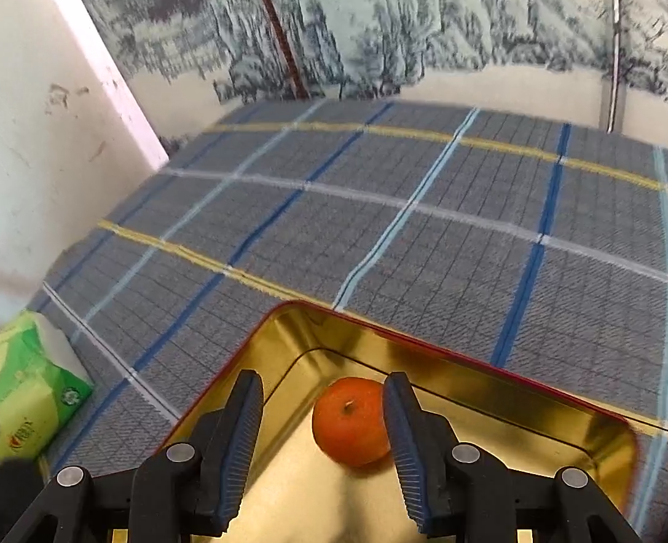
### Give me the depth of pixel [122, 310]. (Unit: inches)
about 11.3 inches

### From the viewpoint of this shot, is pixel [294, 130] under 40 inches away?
yep

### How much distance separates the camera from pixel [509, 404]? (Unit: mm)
about 143 millimeters

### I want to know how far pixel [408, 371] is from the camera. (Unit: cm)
about 17.2 centimeters

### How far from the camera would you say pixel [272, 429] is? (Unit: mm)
about 188 millimeters

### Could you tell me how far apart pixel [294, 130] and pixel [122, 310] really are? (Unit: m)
about 0.283 meters

